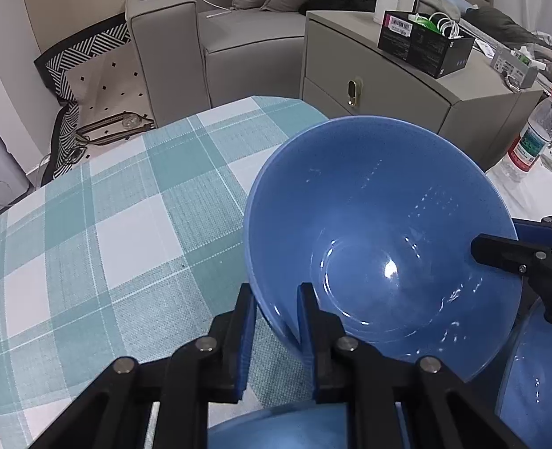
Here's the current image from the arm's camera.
**At what distance from the camera does the spot at 482,280 appear?**
139 mm

**What's the depth of the large blue bowl @ 382,236 in this frame?**
195 mm

**How far does the camera sit from the desk @ 71,232?**
225 mm

**Report the depth value at the spot at 84,370.**
157 mm

